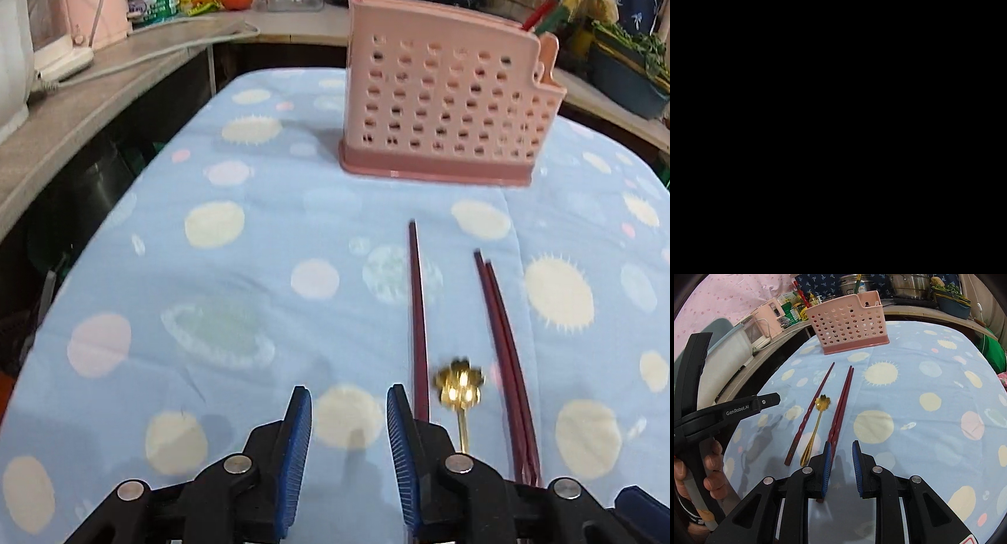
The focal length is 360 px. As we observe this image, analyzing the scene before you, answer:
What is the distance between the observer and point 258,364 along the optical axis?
0.605ft

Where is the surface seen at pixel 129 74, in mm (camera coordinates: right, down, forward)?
(-225, -221, 308)

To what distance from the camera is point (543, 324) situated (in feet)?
0.678

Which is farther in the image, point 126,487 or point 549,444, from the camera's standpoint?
point 549,444

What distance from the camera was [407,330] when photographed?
0.662 feet

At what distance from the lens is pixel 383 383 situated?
18.1 cm

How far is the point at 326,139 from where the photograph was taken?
1.086 feet

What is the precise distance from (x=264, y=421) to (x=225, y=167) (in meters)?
0.218

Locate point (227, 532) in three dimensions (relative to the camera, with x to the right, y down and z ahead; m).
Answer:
(-0.021, 0.048, 0.053)

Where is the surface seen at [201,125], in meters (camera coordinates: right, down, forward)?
(-0.144, -0.160, 0.351)

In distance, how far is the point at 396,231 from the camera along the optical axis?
252 mm

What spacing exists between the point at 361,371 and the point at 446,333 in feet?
0.185

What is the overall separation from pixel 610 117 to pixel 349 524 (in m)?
0.727

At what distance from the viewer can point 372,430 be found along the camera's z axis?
164mm

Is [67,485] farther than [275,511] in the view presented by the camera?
Yes

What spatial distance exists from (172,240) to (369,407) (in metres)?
0.175

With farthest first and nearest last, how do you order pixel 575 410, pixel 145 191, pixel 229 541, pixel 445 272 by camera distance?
pixel 145 191, pixel 445 272, pixel 575 410, pixel 229 541

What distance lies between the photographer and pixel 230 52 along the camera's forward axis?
0.609m

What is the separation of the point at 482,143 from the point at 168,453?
308 mm

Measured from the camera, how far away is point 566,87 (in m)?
0.502

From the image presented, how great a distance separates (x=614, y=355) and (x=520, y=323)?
0.081 metres

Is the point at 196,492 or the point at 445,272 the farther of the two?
the point at 445,272

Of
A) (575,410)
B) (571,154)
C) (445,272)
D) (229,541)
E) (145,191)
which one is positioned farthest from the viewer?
(571,154)
